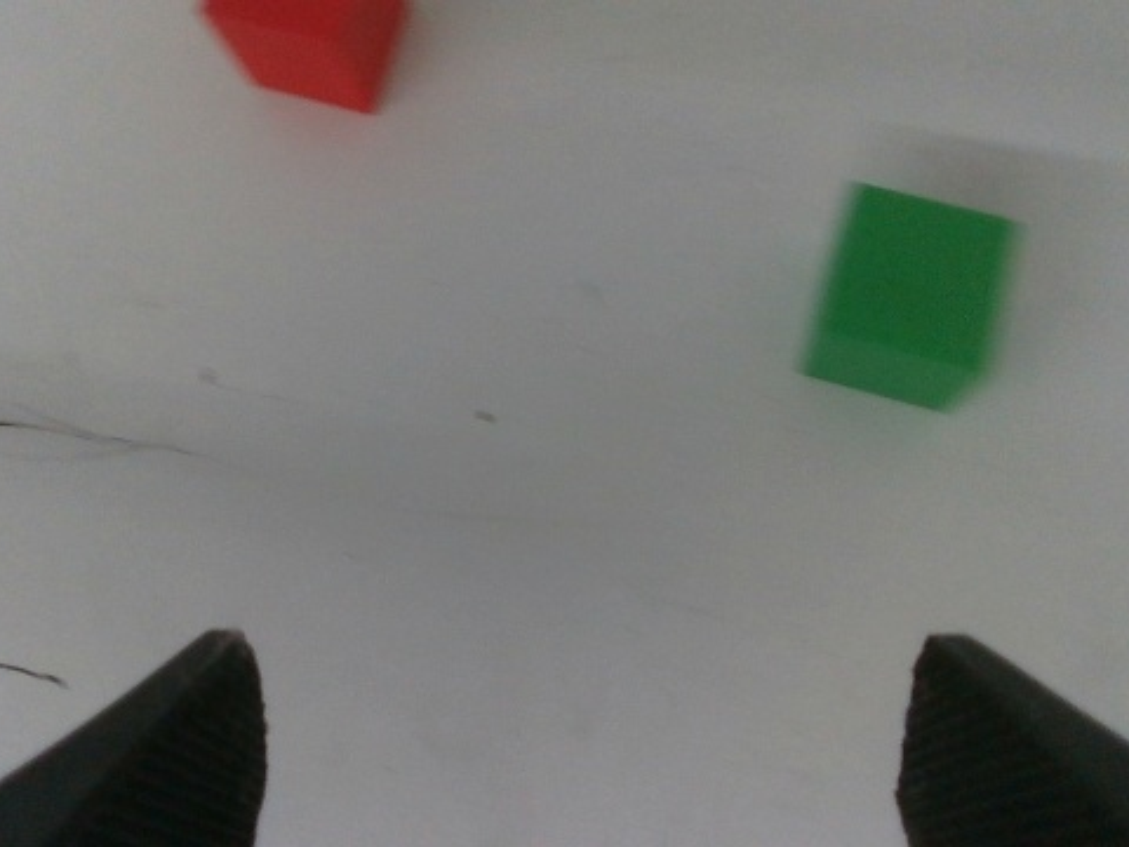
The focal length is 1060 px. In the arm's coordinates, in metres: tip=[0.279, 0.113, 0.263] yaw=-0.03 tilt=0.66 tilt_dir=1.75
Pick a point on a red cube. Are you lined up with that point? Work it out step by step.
Red cube: at (309, 48)
Where the gripper would land if lowered vertically: (664, 727)
Offset right in the image ≈ -0.113 m
Offset up in the image ≈ 0.223 m
Image right, in the arm's axes = (cos(yaw), sin(yaw)) = (cos(-0.03), sin(-0.03)) = (1.000, -0.030)
Image up, in the arm's axes = (-sin(yaw), cos(yaw)) = (0.030, 1.000)
Move = offset right * image right + offset up * image up = -0.113 * (1.000, -0.030) + 0.223 * (0.030, 1.000) = (-0.106, 0.226) m
Goal = tip + move = (0.279, 0.113) + (-0.106, 0.226) = (0.173, 0.339) m
Distance to move = sqrt((-0.106)^2 + 0.226^2) = 0.250 m
Lined up (within 0.02 m)? 0.250 >= 0.02, so no
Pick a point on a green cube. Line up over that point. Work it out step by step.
Green cube: at (909, 297)
Where the gripper would land if lowered vertically: (664, 727)
Offset right in the image ≈ 0.075 m
Offset up in the image ≈ 0.119 m
Image right, in the arm's axes = (cos(yaw), sin(yaw)) = (cos(-0.03), sin(-0.03)) = (1.000, -0.030)
Image up, in the arm's axes = (-sin(yaw), cos(yaw)) = (0.030, 1.000)
Move = offset right * image right + offset up * image up = 0.075 * (1.000, -0.030) + 0.119 * (0.030, 1.000) = (0.079, 0.117) m
Goal = tip + move = (0.279, 0.113) + (0.079, 0.117) = (0.358, 0.230) m
Distance to move = sqrt(0.079^2 + 0.117^2) = 0.141 m
Lined up to begin with (within 0.02 m)? 0.141 >= 0.02, so no
